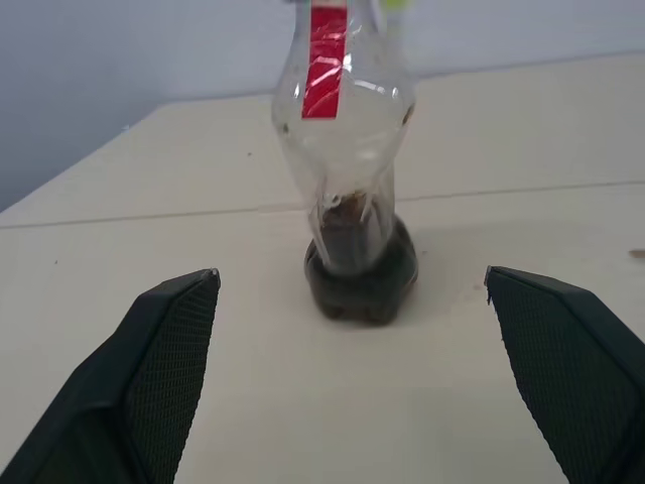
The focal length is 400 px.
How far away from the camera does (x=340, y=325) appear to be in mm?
189

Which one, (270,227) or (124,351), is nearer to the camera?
(124,351)

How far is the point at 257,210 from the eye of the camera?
0.295 meters

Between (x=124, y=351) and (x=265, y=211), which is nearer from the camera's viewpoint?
(x=124, y=351)

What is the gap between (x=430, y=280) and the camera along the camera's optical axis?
20.7 centimetres

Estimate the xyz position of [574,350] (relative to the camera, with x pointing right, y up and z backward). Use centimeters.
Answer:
(4.4, -1.9, -6.9)

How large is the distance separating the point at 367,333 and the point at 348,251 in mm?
39

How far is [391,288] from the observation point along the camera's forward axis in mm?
187

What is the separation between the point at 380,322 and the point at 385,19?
461 millimetres

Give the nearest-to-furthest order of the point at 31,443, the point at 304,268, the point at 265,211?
the point at 31,443, the point at 304,268, the point at 265,211

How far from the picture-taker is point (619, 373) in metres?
0.060

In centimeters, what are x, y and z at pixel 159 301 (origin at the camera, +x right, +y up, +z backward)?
(-3.0, -1.1, -7.4)

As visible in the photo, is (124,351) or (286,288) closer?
(124,351)

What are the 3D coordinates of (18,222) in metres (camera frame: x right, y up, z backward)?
(-0.259, 0.019, -0.335)

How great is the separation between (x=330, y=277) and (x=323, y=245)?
18mm

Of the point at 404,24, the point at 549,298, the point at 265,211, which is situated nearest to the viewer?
the point at 549,298

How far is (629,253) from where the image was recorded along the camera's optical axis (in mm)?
207

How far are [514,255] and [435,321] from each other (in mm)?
67

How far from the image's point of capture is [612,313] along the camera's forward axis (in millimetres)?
69

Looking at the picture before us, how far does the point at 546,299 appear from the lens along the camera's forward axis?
3.02 inches

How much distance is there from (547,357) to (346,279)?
0.378ft

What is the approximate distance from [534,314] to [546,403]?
0.68 inches

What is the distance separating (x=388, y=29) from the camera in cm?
51.7
